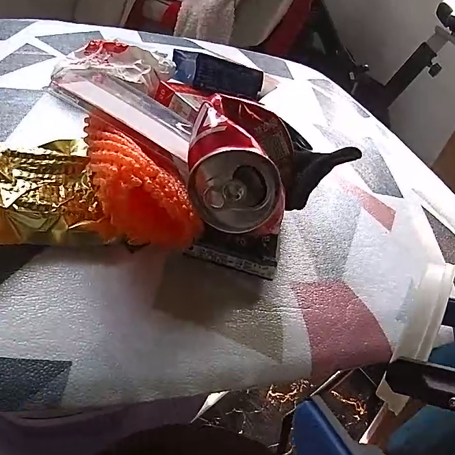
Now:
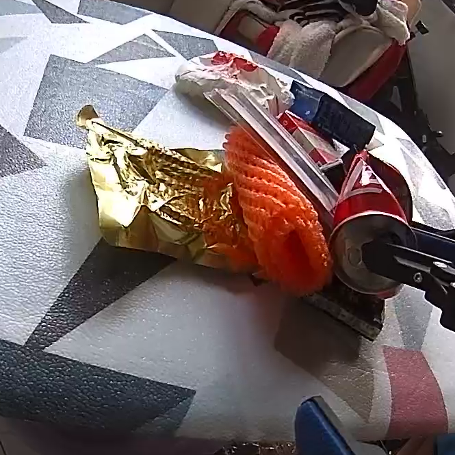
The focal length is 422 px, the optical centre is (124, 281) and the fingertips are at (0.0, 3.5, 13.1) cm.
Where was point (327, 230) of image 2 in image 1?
[184, 182]
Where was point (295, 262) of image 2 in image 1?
[151, 220]
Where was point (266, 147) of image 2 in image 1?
[110, 119]
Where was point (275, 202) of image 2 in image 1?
[110, 168]
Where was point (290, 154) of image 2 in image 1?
[144, 119]
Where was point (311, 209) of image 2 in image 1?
[150, 165]
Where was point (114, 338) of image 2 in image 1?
out of view
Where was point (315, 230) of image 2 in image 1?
[159, 185]
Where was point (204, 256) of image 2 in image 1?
[70, 236]
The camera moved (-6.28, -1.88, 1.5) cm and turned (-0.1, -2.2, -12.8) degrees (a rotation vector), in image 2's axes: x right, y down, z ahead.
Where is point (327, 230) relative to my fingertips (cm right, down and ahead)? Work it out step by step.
Match in image 1: (184, 182)
Lens distortion: too large to triangulate
Depth ≈ 23.1 cm
Right of the camera ≈ 12.2 cm
Down from the camera ≈ -3.0 cm
Offset = (right, down, depth) − fingertips = (12.2, -3.0, 23.1) − (0.0, 3.5, 13.1) = (12.2, -6.5, 10.0) cm
If I closed now, would that point be between the fingertips? no
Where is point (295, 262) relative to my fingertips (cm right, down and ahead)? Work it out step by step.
Match in image 1: (151, 220)
Lens distortion: too large to triangulate
Depth ≈ 21.6 cm
Right of the camera ≈ 9.3 cm
Down from the camera ≈ -1.1 cm
Offset = (right, down, depth) − fingertips = (9.3, -1.1, 21.6) − (0.0, 3.5, 13.1) = (9.3, -4.6, 8.5) cm
If I closed now, would that point be between the fingertips? no
